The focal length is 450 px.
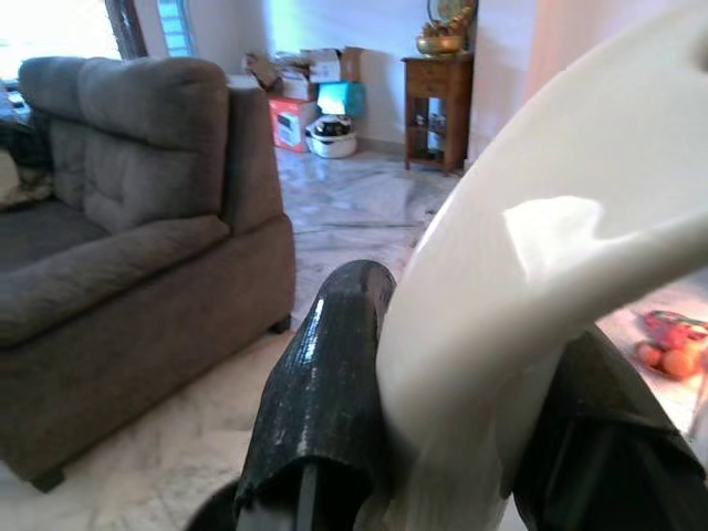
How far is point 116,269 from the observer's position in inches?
38.91

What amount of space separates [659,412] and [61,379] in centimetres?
114.8

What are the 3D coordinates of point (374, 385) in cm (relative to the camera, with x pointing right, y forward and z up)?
(0.3, 6.1, -1.7)

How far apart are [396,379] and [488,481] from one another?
2.3cm

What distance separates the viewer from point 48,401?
37.80 inches

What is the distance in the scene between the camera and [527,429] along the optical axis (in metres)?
0.061

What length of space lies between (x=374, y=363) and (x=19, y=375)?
3.629ft

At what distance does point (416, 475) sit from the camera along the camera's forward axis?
61 millimetres

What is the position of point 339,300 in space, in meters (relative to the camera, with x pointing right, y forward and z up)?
(-0.002, 0.070, -0.006)

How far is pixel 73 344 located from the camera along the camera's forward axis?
0.959 m

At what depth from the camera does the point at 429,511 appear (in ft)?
0.217

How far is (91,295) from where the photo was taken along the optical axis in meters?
0.956

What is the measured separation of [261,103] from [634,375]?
3.943ft

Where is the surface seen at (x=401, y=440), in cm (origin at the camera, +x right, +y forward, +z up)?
(0.6, 5.8, -2.4)

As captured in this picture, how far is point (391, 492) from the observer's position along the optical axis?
6.2 cm

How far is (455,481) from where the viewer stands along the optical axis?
0.204 feet

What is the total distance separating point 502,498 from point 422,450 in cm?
2.2
